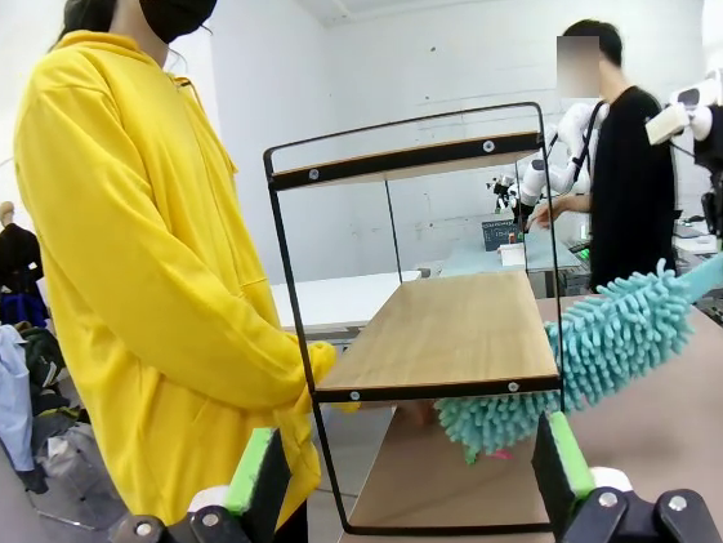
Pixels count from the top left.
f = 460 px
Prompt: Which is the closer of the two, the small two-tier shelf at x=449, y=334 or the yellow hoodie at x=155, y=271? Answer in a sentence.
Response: Of the yellow hoodie at x=155, y=271 and the small two-tier shelf at x=449, y=334, the one nearer the lens is the yellow hoodie.

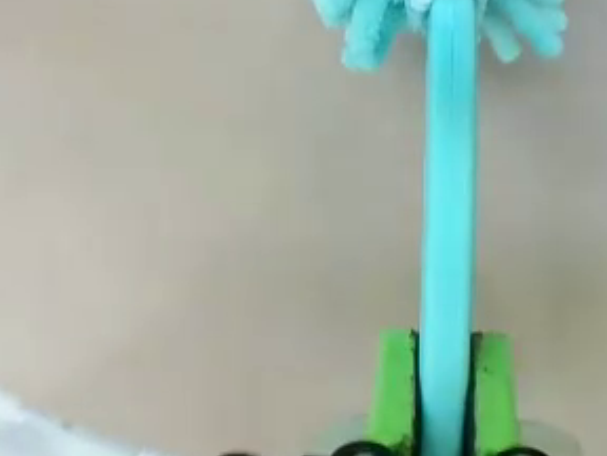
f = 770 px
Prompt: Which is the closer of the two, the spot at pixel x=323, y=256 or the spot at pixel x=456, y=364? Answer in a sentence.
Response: Of the spot at pixel x=456, y=364 and the spot at pixel x=323, y=256, the one nearer the lens is the spot at pixel x=456, y=364.

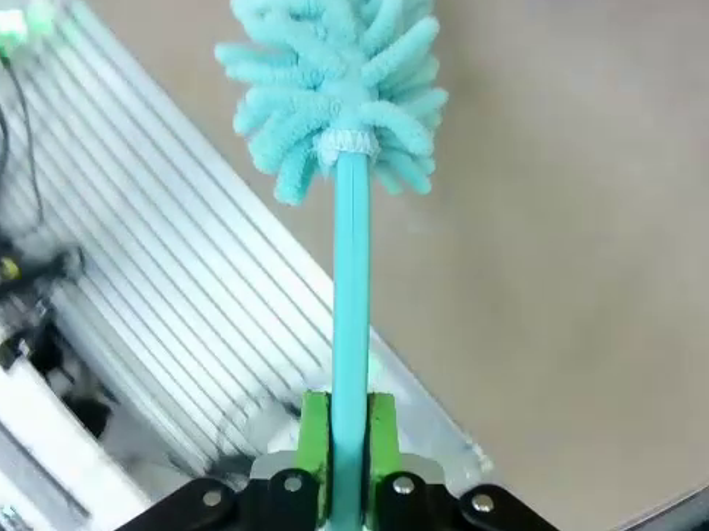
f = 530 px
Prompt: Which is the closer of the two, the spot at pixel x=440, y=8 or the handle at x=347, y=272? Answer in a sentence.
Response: Of the handle at x=347, y=272 and the spot at pixel x=440, y=8, the one nearer the lens is the handle at x=347, y=272.

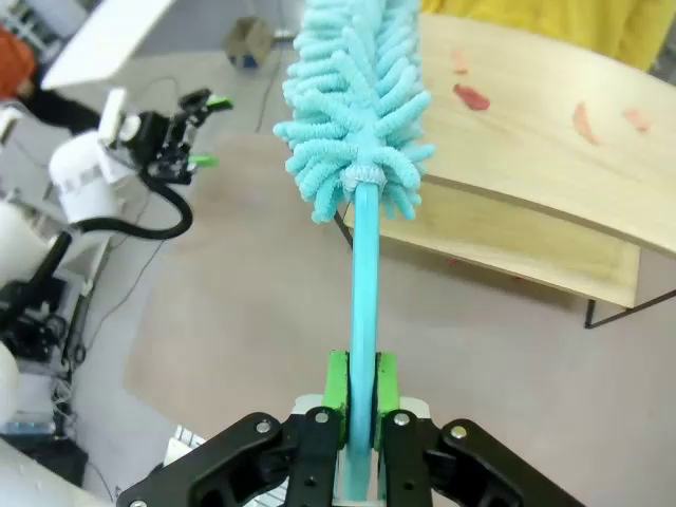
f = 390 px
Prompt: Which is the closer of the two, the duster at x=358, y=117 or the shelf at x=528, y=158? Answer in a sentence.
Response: Of the shelf at x=528, y=158 and the duster at x=358, y=117, the one nearer the lens is the duster.

